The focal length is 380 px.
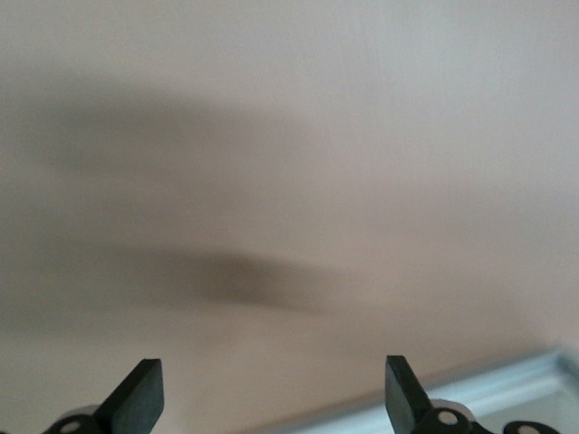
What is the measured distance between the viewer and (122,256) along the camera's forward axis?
20.9cm

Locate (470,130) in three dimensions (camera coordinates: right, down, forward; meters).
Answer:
(0.096, -0.046, 0.199)

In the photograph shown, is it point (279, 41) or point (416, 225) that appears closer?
point (279, 41)

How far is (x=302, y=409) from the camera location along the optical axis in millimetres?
260

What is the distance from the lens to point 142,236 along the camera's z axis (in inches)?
8.09

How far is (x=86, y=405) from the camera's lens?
243mm

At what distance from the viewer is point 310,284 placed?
225 mm

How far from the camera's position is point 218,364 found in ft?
0.789

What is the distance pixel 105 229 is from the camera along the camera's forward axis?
203 millimetres

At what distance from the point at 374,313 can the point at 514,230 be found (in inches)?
3.87

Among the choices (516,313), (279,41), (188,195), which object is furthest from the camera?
(516,313)

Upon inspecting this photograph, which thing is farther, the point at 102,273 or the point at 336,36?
the point at 102,273

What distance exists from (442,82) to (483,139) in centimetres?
4.0

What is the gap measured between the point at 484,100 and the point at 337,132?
0.079m

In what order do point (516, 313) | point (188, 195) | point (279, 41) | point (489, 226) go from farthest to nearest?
point (516, 313)
point (489, 226)
point (188, 195)
point (279, 41)

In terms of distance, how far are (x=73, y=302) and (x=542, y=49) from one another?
0.285 m

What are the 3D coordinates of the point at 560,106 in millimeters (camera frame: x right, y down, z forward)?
(146, -59, 198)

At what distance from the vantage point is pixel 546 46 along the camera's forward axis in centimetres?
18.6

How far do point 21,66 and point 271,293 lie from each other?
0.542 ft

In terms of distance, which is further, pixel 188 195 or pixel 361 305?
pixel 361 305

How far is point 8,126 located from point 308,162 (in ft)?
0.470

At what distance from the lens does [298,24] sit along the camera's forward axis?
0.174 metres

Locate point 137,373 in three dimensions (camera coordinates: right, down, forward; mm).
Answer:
(-55, 56, 136)
